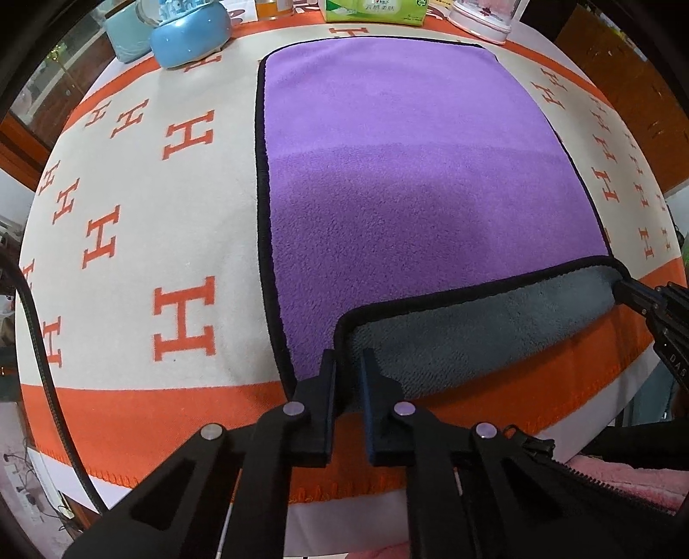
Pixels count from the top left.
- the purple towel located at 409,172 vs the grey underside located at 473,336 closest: the grey underside
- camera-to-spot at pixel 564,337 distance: 0.129 meters
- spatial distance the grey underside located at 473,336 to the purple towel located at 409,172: 0.107 meters
